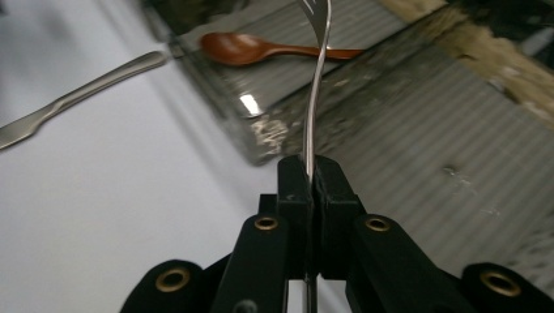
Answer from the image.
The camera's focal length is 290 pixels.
Guess how far the surface at [388, 178] is from the lens.
A: 23.7 centimeters B: 13.2 centimeters
Answer: A
Given the surface at [412, 163] and the surface at [59, 14], return the one closer to the camera.
A: the surface at [59, 14] B: the surface at [412, 163]
Answer: B
The surface at [32, 65] vs the surface at [47, 206]: how much deeper into the scene is the first?
A: 6.5 centimeters B: 12.8 centimeters
Answer: A
i need the depth for the surface at [337, 244]
A: 7.5 centimeters B: 35.0 centimeters C: 16.3 centimeters
Answer: A
Report the depth value at the surface at [516, 228].
A: 5.5 centimeters B: 21.9 centimeters C: 11.0 centimeters
Answer: B
Measure how far the surface at [47, 206] and the surface at [412, 163] are from each other.
A: 30.1 centimeters B: 16.6 centimeters C: 9.2 centimeters
Answer: A
